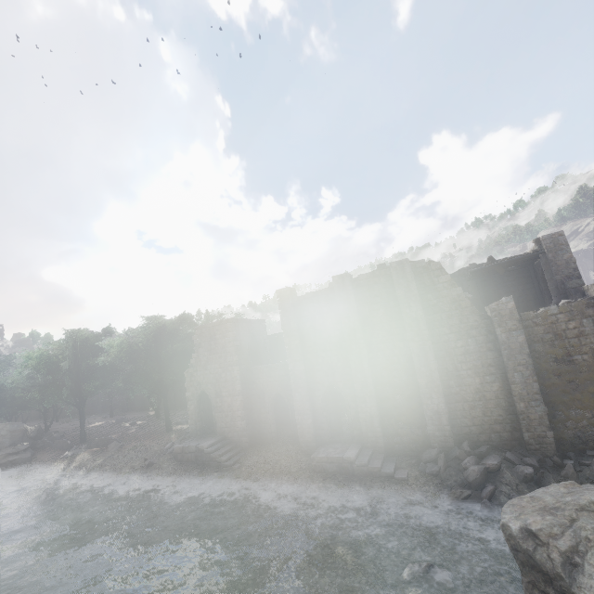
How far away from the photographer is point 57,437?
33.2 m

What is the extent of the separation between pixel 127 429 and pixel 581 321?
135 ft

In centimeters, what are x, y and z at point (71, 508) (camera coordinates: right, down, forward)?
(-1544, 1449, 2038)

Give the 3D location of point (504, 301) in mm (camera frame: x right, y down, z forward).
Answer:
(12452, 251, 17828)

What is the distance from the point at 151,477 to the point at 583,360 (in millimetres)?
29384

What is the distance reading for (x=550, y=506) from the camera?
10375mm

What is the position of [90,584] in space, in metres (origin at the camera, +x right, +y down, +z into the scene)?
(-9.33, 12.98, 13.42)

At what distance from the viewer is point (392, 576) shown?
11.8m

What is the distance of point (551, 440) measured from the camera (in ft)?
53.6

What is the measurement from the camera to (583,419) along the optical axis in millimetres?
16094

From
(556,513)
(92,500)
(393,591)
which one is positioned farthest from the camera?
(92,500)

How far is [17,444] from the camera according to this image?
105ft

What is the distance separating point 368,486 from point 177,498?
12.4 metres

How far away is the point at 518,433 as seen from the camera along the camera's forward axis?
17.3 meters

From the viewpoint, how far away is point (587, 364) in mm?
16203

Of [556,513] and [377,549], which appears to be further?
[377,549]

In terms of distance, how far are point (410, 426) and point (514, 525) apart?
32.3 feet

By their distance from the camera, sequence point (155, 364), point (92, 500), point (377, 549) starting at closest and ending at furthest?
1. point (377, 549)
2. point (92, 500)
3. point (155, 364)

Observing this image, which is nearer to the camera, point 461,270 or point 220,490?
point 220,490

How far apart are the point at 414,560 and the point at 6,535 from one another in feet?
78.6

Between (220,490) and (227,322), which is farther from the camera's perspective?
(227,322)

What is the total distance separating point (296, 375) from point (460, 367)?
11.4m

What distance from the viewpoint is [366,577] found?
11.9m
